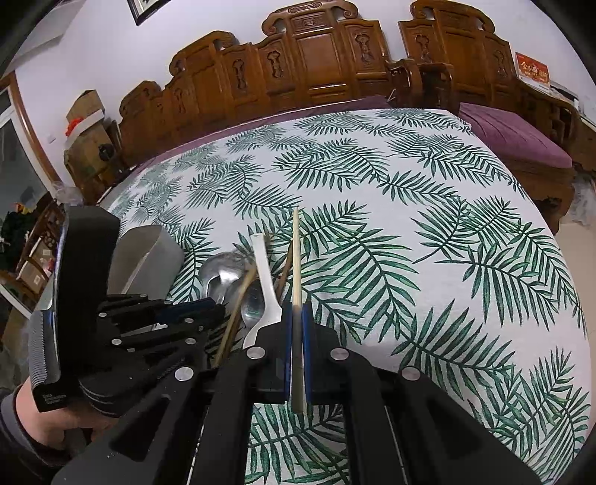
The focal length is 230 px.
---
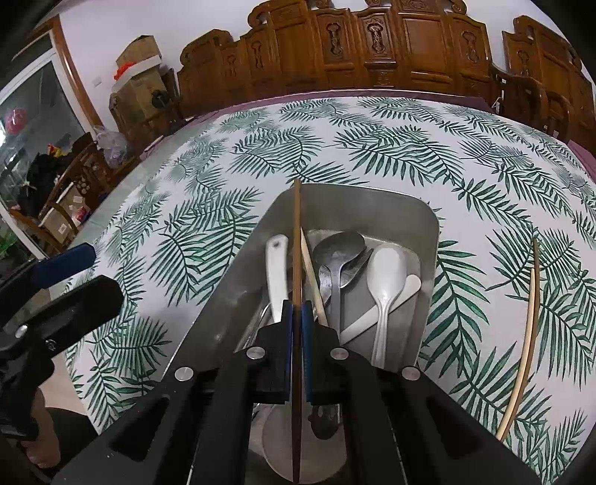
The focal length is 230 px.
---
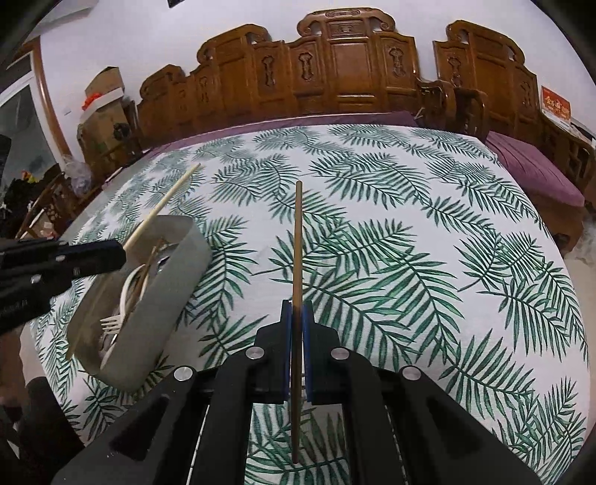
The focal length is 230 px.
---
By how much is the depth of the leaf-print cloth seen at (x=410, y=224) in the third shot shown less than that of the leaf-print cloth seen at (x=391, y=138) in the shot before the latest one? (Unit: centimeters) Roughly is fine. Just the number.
6

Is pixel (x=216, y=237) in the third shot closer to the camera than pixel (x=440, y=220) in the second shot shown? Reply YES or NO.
NO.

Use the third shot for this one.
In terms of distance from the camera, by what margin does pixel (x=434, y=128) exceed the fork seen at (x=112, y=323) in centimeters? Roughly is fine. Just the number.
41

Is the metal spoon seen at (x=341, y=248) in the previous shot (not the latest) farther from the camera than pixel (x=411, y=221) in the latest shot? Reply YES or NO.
NO.

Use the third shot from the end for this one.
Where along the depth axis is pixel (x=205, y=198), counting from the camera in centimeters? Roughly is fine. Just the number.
38

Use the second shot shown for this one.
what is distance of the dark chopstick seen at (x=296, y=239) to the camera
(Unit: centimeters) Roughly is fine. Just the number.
15

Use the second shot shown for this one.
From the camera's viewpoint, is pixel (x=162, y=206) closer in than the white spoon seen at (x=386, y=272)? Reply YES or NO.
NO.

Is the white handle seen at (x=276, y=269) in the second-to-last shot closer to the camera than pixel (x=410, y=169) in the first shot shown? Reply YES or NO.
YES.

